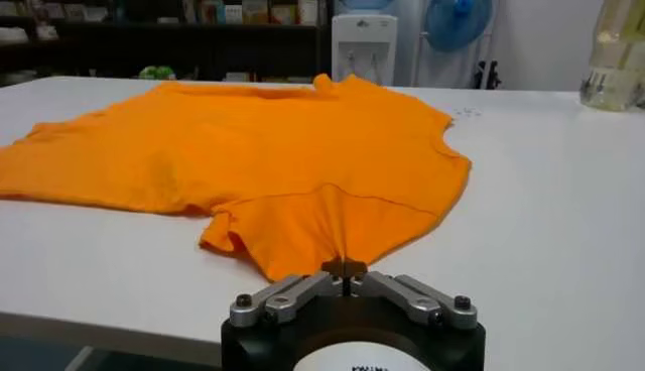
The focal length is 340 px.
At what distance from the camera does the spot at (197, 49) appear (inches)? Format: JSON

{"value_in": 78}

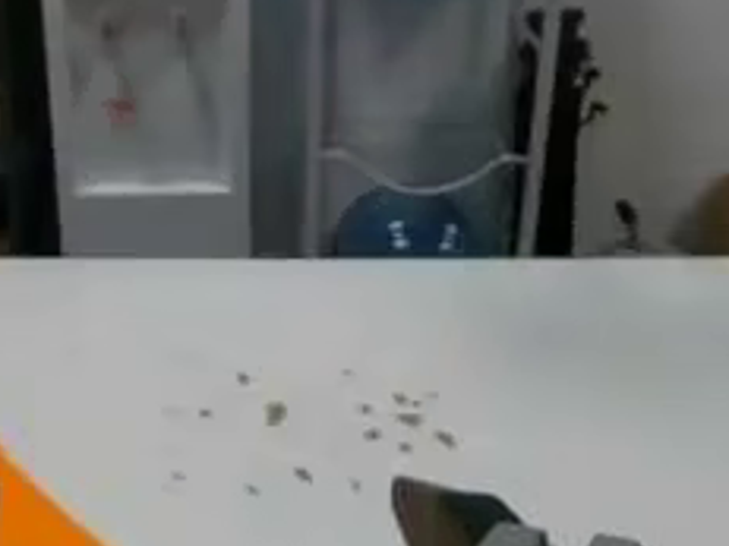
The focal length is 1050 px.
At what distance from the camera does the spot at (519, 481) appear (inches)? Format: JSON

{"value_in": 16}

